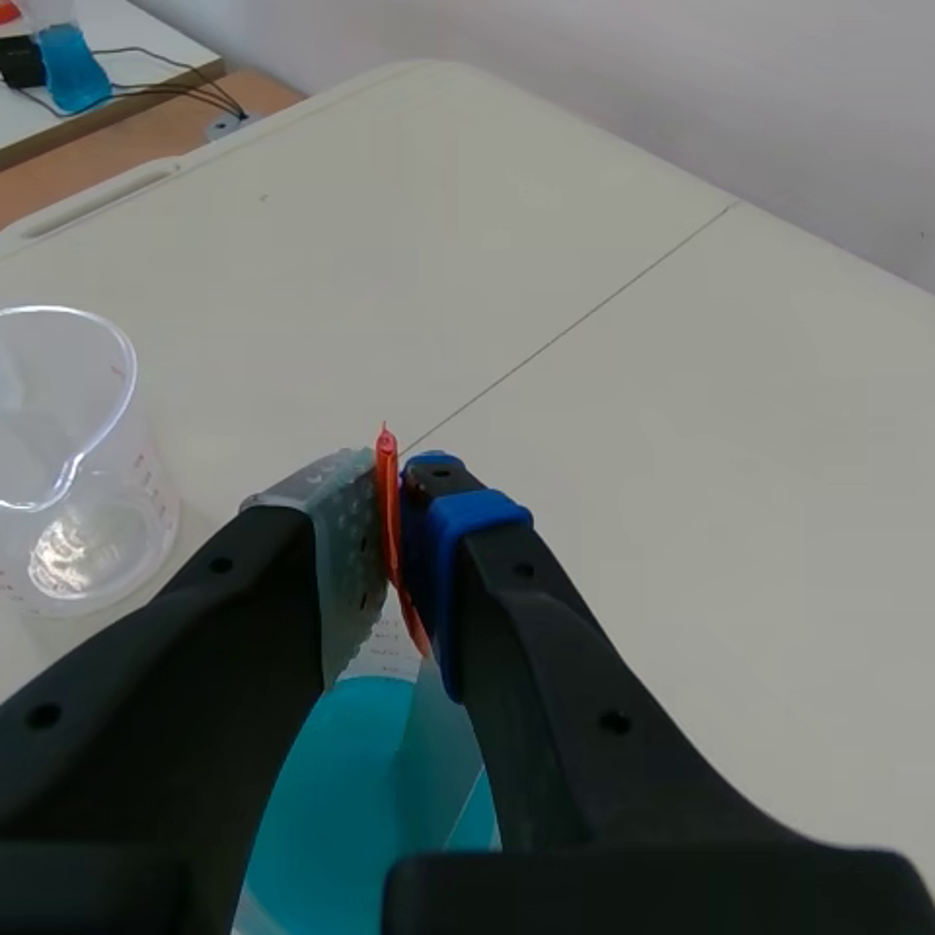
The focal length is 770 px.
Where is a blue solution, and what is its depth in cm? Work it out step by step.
Pixel: (78, 82)
Opposite edges: (46, 78), (92, 55)
Size in pixels = √((92 − 46)² + (78 − 55)²) = 51 px
Actual size ≈ 5.9 cm
Distance from the camera = focal length × actual size / size in pixels = 770 × 5.9 / 51 = 89.1 cm
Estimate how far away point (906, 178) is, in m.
0.51
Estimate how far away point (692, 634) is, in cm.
29.8
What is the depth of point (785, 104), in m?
0.54
